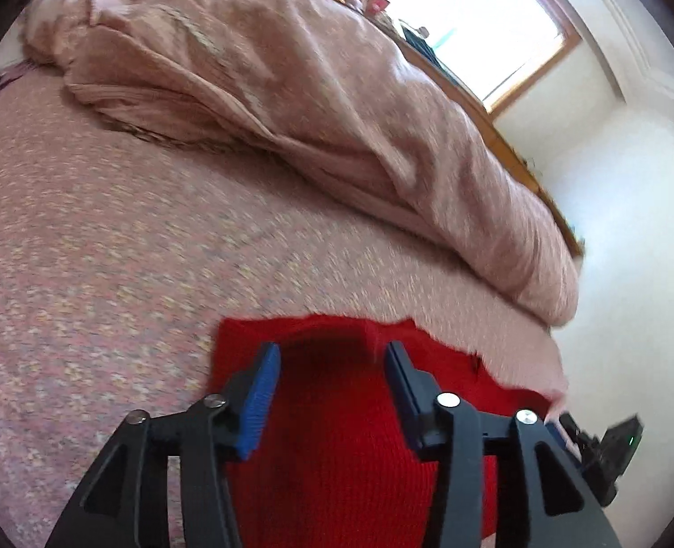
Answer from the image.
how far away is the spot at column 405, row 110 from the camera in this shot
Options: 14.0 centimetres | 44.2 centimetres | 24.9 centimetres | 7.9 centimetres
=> 24.9 centimetres
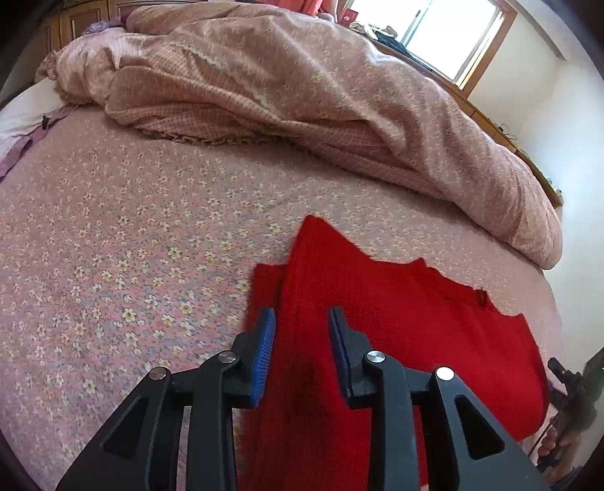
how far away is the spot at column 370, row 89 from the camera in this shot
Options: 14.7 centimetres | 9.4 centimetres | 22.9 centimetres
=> 22.9 centimetres
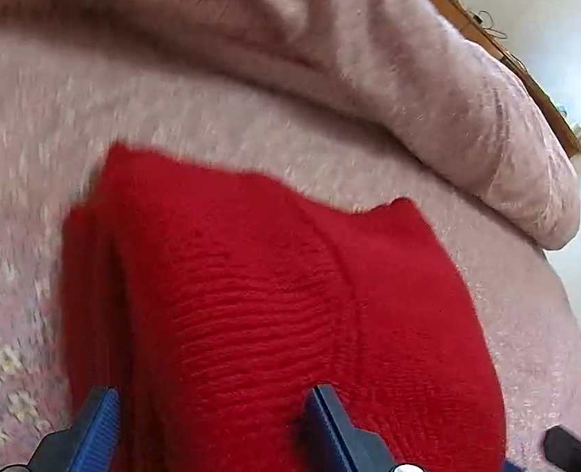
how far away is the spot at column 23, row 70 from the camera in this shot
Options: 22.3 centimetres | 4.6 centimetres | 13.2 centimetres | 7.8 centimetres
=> 22.3 centimetres
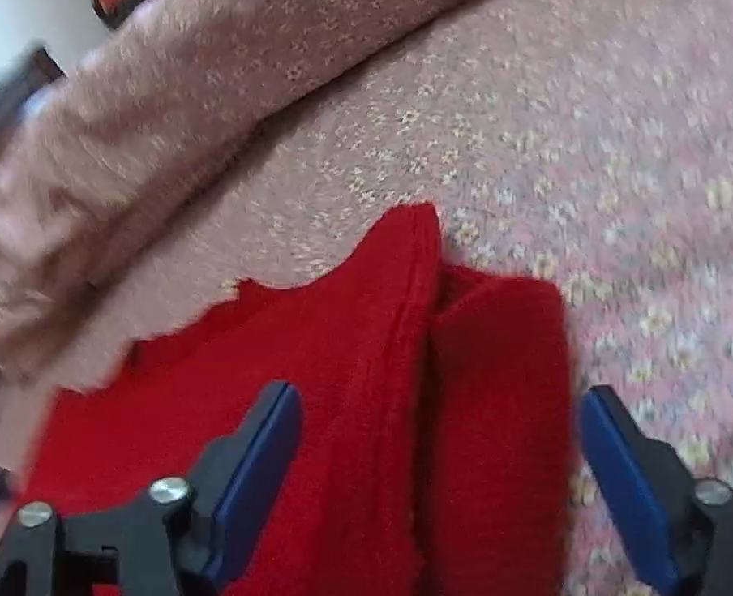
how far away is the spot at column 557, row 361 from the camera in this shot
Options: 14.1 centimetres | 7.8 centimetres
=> 14.1 centimetres
